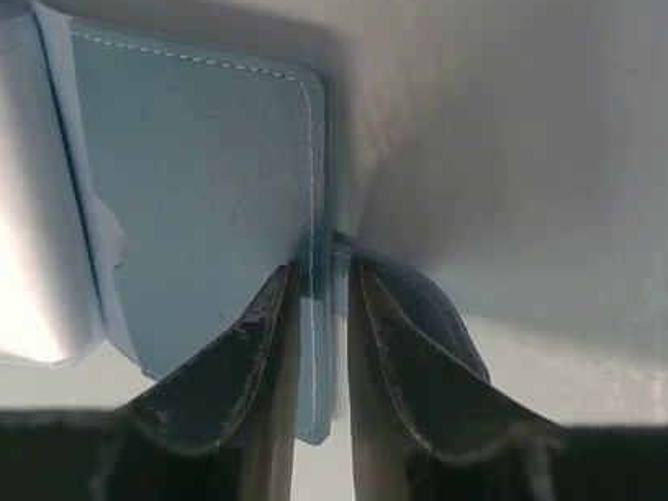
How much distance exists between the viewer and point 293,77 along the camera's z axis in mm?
129

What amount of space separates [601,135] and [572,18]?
19mm

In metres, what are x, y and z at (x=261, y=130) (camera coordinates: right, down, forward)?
(-0.014, -0.024, 0.138)

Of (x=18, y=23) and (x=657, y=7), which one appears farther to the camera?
(x=18, y=23)

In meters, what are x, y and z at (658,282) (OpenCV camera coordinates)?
(0.055, 0.005, 0.119)

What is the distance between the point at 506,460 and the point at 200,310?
0.148m

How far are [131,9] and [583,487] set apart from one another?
13.8 cm

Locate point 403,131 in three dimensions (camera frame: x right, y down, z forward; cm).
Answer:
(1.3, -2.2, 12.8)

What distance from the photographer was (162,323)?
0.619 feet

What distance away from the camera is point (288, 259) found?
153 millimetres

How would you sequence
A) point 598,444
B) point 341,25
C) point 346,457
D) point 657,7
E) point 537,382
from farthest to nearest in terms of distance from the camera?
point 346,457 → point 537,382 → point 341,25 → point 657,7 → point 598,444

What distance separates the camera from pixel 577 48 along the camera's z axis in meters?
0.104

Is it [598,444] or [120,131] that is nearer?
[598,444]

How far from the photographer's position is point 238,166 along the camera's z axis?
0.479ft

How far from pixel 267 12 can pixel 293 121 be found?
21mm

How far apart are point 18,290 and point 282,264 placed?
0.084 metres

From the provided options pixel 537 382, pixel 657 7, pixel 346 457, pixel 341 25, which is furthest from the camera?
pixel 346 457

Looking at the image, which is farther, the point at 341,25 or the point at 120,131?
the point at 120,131

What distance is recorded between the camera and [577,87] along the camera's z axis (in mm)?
107

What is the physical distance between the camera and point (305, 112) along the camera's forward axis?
131mm

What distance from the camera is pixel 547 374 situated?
0.467 feet

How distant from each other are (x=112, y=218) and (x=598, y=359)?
11.7cm

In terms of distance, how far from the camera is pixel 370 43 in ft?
0.396
